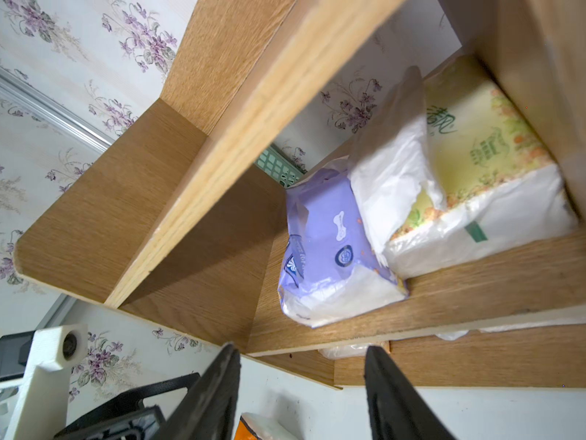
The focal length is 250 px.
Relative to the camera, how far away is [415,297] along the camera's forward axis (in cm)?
16.4

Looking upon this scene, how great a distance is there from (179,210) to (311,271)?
0.349ft

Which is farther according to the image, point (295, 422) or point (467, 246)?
point (295, 422)

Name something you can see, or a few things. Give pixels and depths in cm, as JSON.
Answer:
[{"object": "white-yellow pack", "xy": [484, 179], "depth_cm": 12.0}, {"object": "purple pack", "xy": [328, 244], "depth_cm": 17.4}]

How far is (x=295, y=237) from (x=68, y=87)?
2.424 ft

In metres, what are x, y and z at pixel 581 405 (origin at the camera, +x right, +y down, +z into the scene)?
(0.231, 0.138, 0.194)

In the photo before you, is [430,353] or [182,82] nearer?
[430,353]

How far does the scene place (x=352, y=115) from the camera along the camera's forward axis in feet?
1.665

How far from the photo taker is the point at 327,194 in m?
0.193

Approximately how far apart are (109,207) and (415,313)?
29.4cm

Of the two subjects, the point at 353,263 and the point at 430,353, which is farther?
the point at 430,353

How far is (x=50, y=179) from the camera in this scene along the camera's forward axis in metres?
0.591

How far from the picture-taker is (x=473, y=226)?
0.125 metres

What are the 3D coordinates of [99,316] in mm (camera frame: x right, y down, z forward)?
(-441, 204, 566)

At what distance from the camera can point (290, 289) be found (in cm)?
19.3

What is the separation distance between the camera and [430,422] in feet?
0.197

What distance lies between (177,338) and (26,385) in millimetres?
523

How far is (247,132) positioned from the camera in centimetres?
7.0
